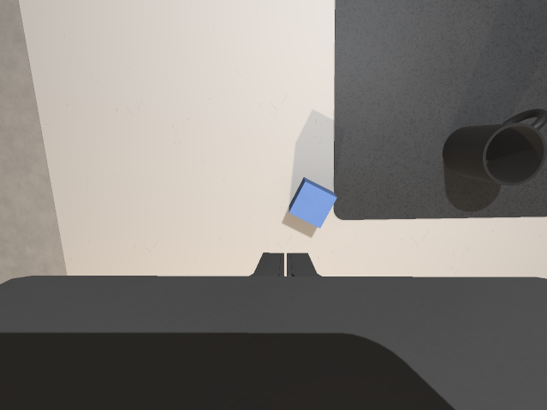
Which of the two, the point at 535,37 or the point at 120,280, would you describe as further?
the point at 535,37

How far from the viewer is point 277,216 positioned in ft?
1.48

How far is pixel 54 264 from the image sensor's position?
1392 millimetres

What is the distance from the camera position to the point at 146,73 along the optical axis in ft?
1.38

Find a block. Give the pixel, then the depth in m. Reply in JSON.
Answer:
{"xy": [312, 203], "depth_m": 0.396}

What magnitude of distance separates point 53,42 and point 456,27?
525 millimetres

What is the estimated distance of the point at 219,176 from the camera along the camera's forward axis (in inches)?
17.44

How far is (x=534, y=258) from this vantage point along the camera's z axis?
44.1 centimetres

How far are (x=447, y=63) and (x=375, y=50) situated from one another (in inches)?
3.76

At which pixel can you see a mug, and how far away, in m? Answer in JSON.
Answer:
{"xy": [503, 152], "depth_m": 0.384}

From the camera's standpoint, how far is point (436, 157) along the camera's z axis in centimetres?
41.7

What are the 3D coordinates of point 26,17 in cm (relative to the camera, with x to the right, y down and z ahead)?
(-32.1, -24.5, 41.4)

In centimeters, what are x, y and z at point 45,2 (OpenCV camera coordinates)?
(-29.4, -26.2, 40.8)

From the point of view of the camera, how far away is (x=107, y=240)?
473mm

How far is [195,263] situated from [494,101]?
1.547 feet

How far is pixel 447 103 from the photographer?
0.40 m

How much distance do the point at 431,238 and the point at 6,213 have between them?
5.342ft

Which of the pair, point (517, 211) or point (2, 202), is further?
point (2, 202)

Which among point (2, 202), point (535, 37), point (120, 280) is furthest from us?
point (2, 202)
